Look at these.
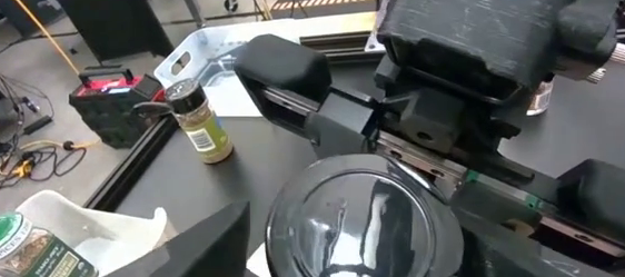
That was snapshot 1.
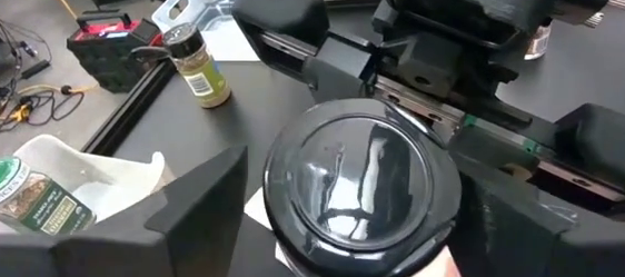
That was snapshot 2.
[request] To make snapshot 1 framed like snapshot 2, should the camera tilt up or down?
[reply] down
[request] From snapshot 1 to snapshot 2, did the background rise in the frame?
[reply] yes
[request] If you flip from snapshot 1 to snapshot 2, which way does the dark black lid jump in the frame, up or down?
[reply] up
